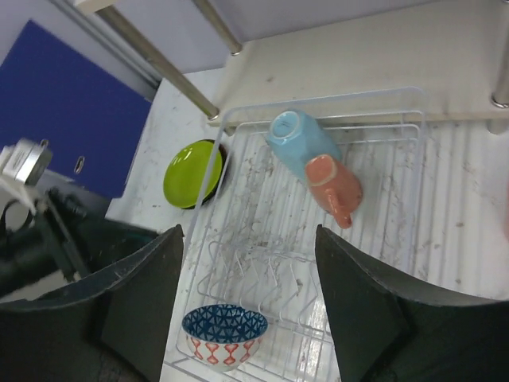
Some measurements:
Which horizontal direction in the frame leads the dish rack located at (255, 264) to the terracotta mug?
Right
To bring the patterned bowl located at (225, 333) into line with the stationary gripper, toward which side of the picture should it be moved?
Right
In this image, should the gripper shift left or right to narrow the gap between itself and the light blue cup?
Right
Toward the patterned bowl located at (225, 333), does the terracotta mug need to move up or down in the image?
Down
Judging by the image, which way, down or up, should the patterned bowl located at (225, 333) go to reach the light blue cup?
Up
